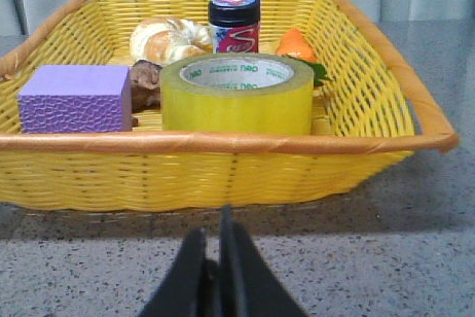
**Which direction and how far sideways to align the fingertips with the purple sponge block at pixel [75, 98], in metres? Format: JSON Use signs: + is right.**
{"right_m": -0.082}

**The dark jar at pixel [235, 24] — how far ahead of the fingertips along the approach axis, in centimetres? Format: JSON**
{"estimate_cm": 35.5}

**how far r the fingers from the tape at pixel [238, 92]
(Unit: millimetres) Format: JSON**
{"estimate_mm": 212}

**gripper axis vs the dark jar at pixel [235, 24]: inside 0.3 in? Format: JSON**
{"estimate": false}

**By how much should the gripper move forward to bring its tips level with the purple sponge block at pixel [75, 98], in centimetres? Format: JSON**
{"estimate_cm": 18.7}

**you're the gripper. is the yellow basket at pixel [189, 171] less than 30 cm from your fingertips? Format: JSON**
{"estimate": true}

